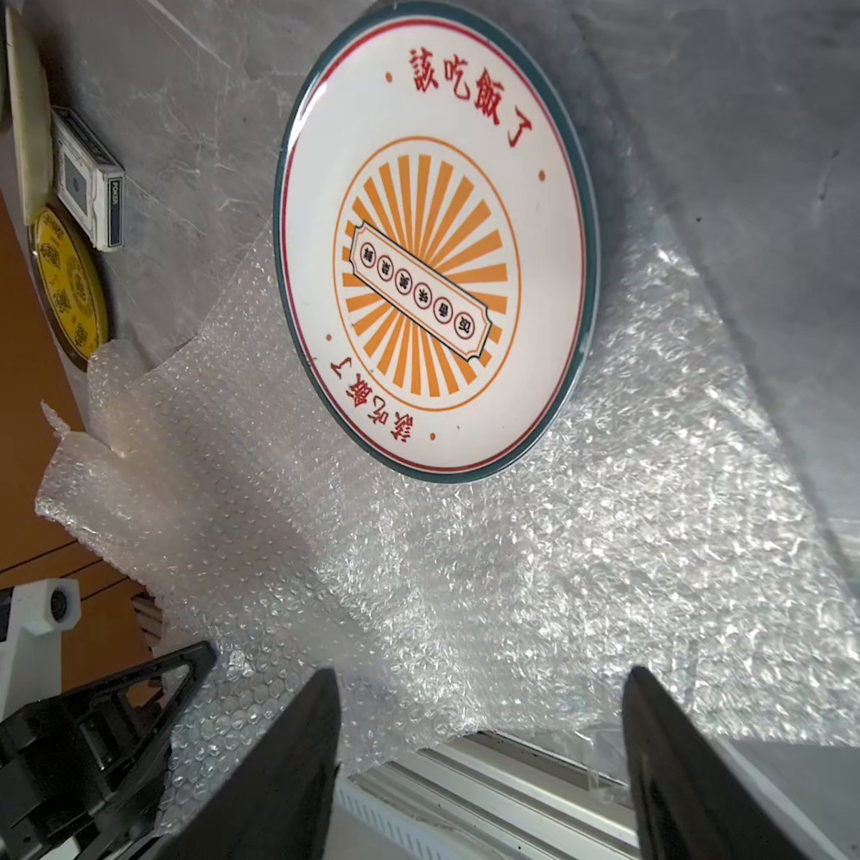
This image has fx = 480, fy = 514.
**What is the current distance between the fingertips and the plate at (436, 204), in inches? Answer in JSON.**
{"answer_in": 7}

